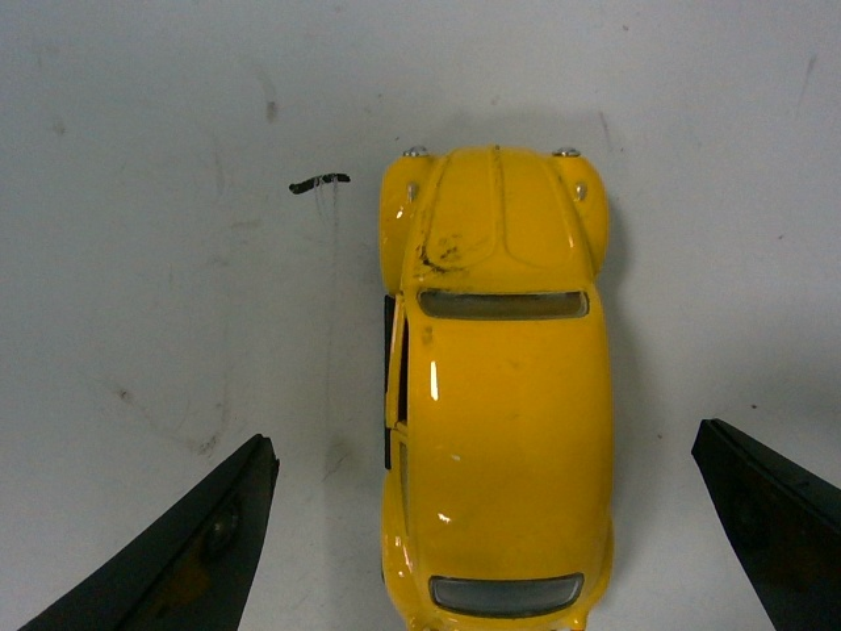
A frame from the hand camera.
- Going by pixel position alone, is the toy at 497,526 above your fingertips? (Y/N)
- N
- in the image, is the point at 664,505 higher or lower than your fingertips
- lower
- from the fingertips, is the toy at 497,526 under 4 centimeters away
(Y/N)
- Y
